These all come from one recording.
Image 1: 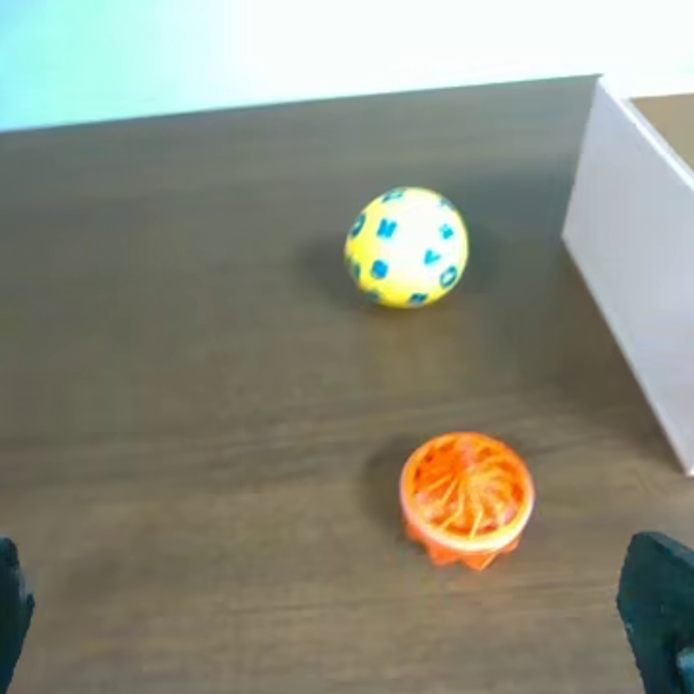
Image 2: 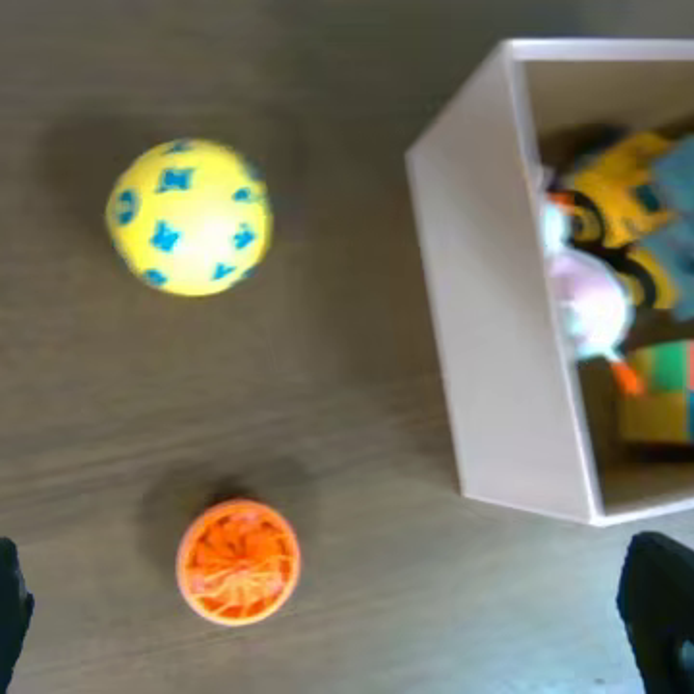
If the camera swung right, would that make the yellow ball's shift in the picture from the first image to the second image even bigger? yes
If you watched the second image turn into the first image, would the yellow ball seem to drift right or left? right
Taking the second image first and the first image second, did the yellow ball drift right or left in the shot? right
